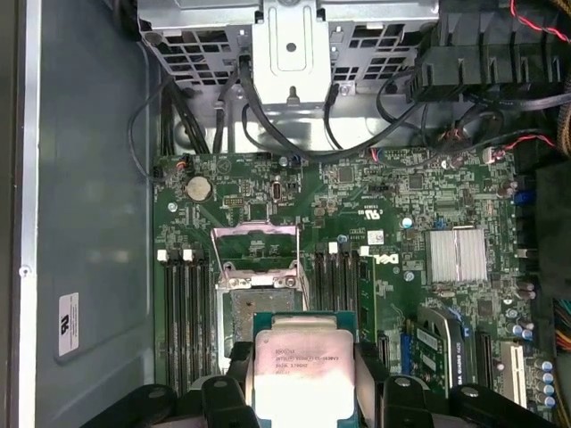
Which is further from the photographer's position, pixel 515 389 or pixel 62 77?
pixel 515 389

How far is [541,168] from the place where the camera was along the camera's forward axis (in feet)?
0.862

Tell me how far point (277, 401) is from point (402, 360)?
17.3 cm

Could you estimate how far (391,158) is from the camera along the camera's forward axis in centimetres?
29.7

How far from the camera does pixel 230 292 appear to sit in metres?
0.289

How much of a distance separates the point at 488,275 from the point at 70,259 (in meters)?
0.301

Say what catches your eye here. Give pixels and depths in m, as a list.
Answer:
- cpu cover [256,232]: 0.295 m
- green board [419,205]: 0.294 m

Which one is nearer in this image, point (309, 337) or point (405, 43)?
point (309, 337)

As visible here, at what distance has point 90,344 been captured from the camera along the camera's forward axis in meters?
0.203

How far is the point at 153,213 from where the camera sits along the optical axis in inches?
11.70

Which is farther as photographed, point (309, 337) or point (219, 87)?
point (219, 87)

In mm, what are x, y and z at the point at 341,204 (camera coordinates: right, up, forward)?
(48, 11, 295)

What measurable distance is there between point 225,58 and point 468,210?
0.752 ft

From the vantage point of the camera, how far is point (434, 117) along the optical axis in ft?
1.010

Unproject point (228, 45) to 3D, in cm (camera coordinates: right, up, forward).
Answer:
(-3.8, 12.1, 24.7)

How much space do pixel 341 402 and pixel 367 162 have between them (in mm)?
199

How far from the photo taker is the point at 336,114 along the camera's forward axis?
0.313 meters

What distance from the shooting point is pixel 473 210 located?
29.1 cm
